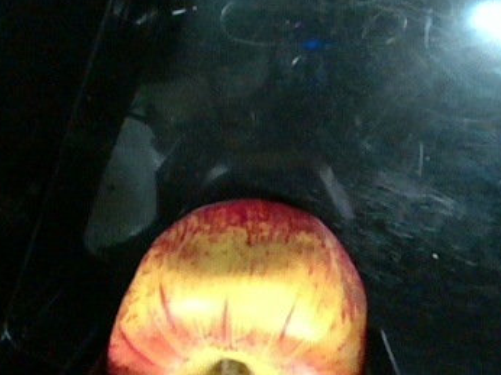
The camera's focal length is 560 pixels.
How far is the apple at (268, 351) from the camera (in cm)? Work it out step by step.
Real size: about 6.1 cm
Endpoints: (107, 351), (364, 351)
Size in the image = 364 - 107 = 257 px
Depth = focal length * real size / size in the image = 560 * 6.1 / 257 = 13.3 cm
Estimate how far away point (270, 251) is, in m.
0.137
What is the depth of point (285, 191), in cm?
17.9
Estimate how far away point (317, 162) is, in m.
0.176
